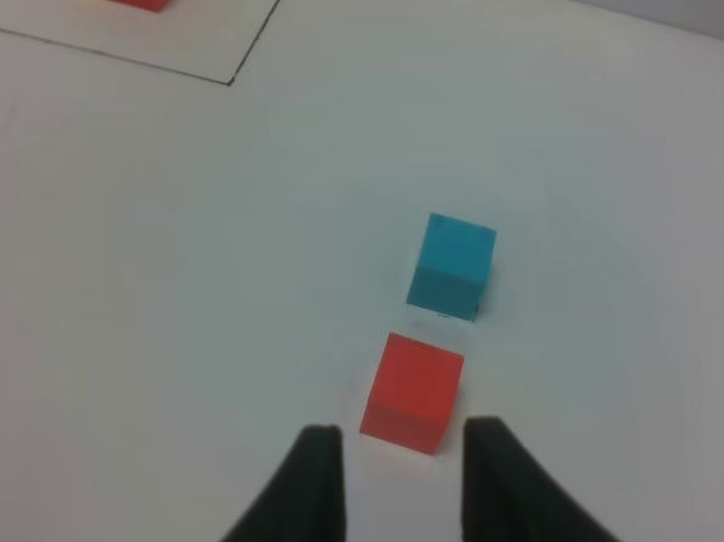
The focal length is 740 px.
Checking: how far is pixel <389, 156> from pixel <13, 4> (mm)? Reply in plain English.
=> Somewhere around 304 mm.
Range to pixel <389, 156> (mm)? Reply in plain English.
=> 508 mm.
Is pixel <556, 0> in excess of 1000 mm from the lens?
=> No.
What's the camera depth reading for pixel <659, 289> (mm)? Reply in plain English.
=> Roughly 467 mm.
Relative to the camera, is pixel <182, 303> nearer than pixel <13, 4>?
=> Yes.
